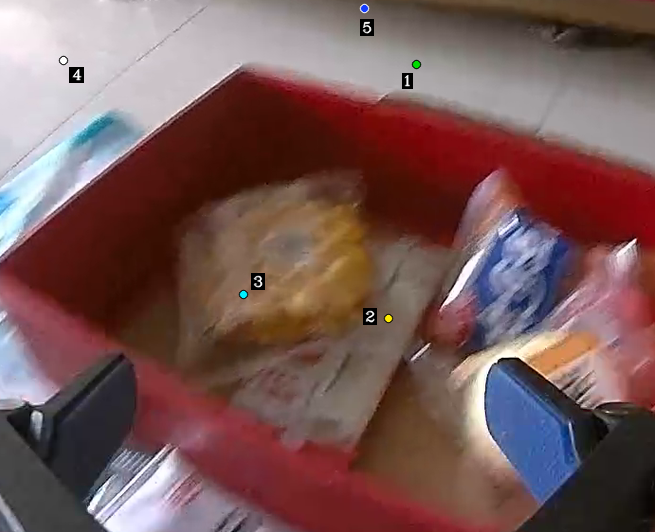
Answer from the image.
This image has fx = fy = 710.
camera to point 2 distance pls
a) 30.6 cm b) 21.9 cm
a
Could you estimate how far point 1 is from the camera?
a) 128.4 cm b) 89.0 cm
b
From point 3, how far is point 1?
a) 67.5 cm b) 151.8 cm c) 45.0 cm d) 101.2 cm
a
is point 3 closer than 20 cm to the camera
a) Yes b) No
b
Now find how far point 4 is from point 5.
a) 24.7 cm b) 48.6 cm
b
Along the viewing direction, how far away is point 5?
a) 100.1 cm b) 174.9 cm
a
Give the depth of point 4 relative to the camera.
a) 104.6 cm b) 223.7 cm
a
